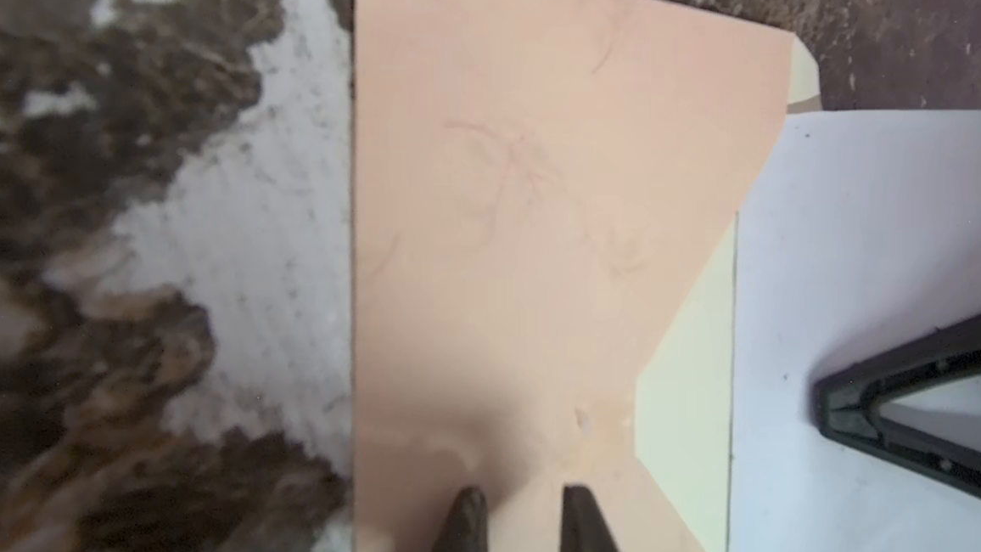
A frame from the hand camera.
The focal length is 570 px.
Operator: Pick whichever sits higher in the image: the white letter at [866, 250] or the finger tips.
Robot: In the image, the white letter at [866, 250] appears higher than the finger tips.
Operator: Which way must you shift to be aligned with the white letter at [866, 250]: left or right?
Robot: That's right.
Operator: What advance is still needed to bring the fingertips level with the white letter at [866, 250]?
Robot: I'd say 7 cm.
